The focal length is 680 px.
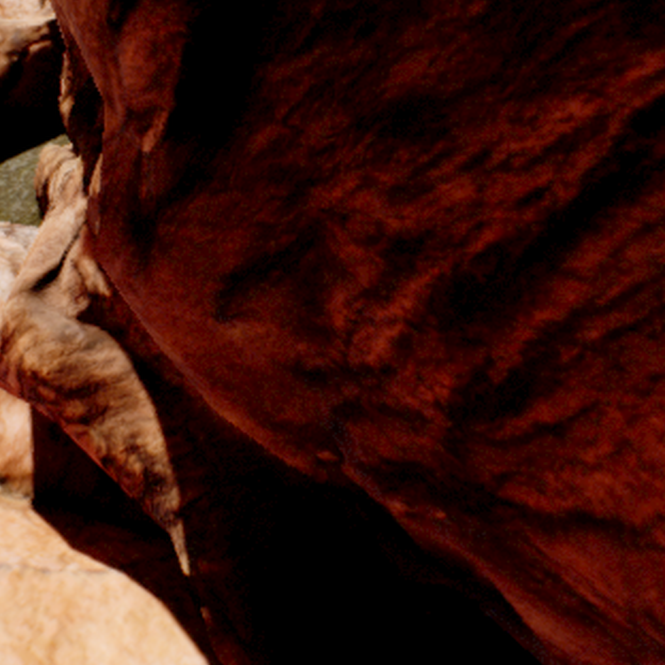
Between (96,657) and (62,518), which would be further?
(62,518)

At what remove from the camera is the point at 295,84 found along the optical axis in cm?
425

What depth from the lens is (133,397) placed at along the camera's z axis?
7.92 meters

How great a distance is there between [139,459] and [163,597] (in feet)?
5.32

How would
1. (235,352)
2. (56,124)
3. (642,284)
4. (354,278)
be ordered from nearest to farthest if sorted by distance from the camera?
1. (642,284)
2. (354,278)
3. (235,352)
4. (56,124)

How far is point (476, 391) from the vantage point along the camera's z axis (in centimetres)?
388

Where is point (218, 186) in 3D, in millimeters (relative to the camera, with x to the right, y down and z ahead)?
(-808, -1036, 4669)

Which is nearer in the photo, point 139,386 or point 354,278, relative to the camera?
point 354,278

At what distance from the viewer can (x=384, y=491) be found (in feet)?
16.1

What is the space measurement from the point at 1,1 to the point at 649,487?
24.9 meters

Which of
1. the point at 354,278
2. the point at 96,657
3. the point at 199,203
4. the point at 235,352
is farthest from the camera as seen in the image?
the point at 96,657

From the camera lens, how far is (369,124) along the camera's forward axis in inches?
152

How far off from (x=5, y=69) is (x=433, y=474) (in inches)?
728

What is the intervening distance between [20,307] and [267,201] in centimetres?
554

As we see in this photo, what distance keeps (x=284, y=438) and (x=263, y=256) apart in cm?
203

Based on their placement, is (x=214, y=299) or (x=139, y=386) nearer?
(x=214, y=299)

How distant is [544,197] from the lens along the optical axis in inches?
128

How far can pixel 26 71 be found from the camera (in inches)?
703

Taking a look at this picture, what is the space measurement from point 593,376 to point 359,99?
1.94m

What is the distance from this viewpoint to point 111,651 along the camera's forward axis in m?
7.58

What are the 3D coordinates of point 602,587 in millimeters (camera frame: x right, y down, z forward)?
(1222, 1135, 3700)

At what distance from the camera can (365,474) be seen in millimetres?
5016

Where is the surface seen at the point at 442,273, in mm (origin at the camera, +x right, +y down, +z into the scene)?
(551, -327, 3648)
